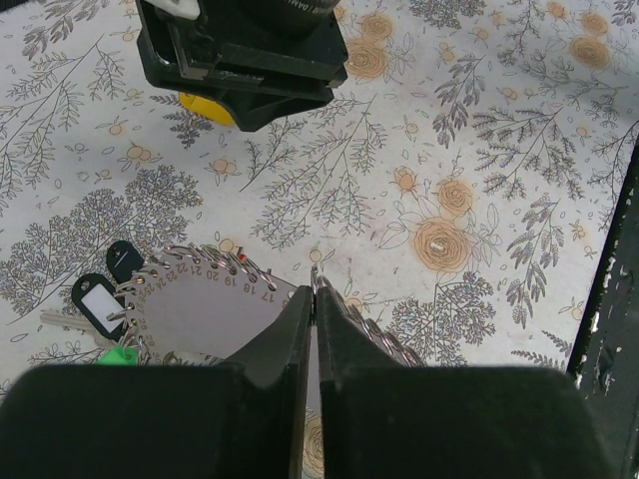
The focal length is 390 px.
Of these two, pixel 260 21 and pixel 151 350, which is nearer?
pixel 260 21

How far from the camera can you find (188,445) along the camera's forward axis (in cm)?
3.0

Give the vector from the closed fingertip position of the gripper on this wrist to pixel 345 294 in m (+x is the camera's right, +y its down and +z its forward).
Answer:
(0.019, 0.014, 0.100)

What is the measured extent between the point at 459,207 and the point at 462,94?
0.106m

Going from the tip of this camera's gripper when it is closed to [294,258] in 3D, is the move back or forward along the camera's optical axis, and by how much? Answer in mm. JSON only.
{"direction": "forward", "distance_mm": 105}

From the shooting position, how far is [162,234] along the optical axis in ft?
0.820

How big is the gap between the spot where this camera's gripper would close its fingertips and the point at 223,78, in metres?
0.099

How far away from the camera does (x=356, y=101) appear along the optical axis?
0.305m

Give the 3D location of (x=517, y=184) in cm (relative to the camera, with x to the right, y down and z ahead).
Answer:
(15.0, -4.6, 29.5)

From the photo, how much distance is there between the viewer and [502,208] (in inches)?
11.25

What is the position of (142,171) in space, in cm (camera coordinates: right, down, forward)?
(-12.3, -5.0, 26.4)

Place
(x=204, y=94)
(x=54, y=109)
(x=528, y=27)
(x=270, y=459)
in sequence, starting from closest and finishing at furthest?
1. (x=270, y=459)
2. (x=204, y=94)
3. (x=54, y=109)
4. (x=528, y=27)

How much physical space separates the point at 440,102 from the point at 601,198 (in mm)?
146

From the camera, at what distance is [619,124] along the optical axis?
329mm

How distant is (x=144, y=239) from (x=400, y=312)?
0.171 metres

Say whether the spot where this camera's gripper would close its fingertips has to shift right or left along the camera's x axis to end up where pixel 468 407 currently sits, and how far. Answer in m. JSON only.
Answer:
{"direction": "right", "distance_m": 0.016}

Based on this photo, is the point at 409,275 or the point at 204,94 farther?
the point at 409,275

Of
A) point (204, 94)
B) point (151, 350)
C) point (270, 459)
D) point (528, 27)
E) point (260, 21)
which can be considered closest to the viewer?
point (270, 459)

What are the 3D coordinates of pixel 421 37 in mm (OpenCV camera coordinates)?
(88, -182, 339)

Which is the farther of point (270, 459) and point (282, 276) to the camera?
point (282, 276)

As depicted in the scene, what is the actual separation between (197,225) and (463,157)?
20.3 centimetres

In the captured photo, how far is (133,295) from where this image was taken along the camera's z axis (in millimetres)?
203

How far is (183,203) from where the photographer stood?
259 millimetres

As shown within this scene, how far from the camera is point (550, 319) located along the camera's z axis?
0.259m

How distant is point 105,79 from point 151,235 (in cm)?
13.3

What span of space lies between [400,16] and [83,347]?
0.358 m

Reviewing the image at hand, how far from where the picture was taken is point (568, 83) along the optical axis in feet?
1.113
